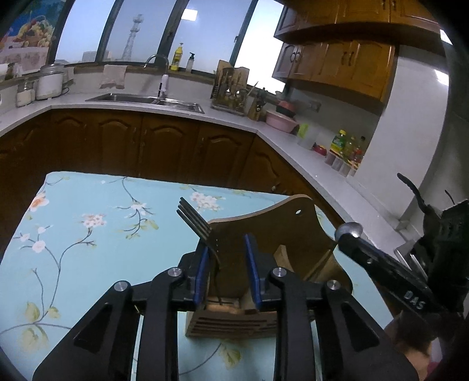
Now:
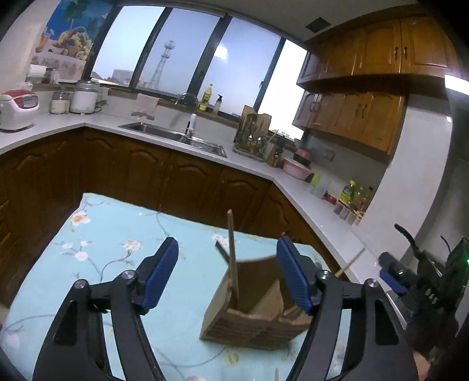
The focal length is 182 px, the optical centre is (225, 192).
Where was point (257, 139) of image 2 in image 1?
[236, 93]
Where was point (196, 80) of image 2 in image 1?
[165, 42]
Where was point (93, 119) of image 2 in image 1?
[60, 101]
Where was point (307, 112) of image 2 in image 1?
[288, 63]
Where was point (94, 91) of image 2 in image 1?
[59, 72]
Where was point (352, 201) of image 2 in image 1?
[344, 152]
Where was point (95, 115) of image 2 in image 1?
[63, 96]
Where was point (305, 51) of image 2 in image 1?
[281, 6]
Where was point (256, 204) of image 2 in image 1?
[241, 160]
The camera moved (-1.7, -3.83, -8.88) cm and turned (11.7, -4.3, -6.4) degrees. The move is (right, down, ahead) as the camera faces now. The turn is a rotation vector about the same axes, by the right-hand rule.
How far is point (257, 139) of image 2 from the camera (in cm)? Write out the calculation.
Same point in image 1: (236, 93)
Lens distortion: too large to triangulate
Depth ≈ 145.7 cm
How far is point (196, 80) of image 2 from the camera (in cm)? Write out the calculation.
Same point in image 1: (165, 42)
Lens distortion: too large to triangulate
Depth ≈ 151.6 cm
